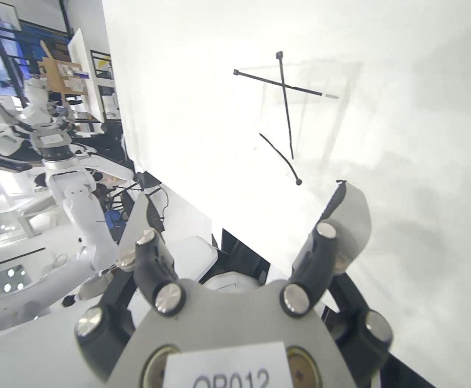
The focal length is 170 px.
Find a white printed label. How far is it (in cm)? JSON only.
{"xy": [260, 365], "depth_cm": 4.4}
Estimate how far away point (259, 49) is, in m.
0.190
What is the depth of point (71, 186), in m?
0.483
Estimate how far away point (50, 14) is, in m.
3.218
